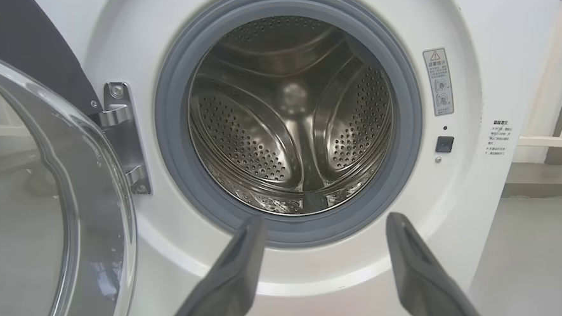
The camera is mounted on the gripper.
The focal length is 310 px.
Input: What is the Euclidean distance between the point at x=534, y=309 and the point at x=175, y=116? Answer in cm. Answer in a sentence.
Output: As the crow flies, the point at x=534, y=309 to the point at x=175, y=116 is 86.8 cm.
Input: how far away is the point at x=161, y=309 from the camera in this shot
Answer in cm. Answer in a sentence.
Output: The estimated depth of the point at x=161, y=309 from the camera is 47.3 cm.
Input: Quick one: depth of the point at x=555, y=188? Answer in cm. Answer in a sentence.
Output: Relative to the camera, the point at x=555, y=188 sits at a depth of 120.1 cm.
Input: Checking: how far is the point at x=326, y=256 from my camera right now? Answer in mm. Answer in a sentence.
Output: The point at x=326, y=256 lies at roughly 451 mm from the camera.
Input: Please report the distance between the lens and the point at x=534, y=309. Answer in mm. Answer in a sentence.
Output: The distance from the camera to the point at x=534, y=309 is 638 mm.
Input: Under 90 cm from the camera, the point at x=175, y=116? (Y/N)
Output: Y
